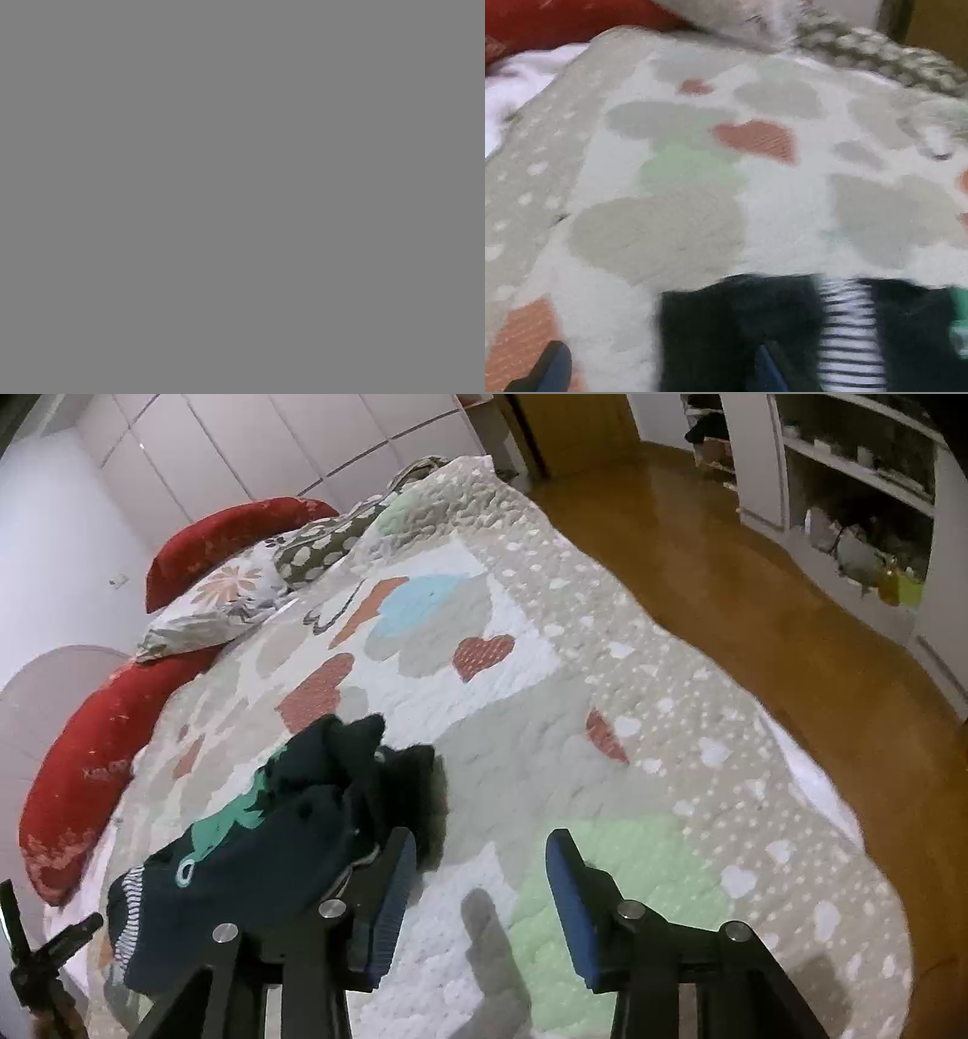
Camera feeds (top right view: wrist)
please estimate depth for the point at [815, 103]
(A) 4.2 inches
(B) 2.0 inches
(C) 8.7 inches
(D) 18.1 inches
(D)
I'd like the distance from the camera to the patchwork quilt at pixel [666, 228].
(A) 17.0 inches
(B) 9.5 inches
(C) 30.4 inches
(B)
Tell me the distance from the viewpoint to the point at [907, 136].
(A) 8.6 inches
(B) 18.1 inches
(B)
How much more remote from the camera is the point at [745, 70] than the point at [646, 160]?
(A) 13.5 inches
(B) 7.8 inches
(B)
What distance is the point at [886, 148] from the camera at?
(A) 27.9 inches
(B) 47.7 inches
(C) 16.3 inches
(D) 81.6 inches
(C)
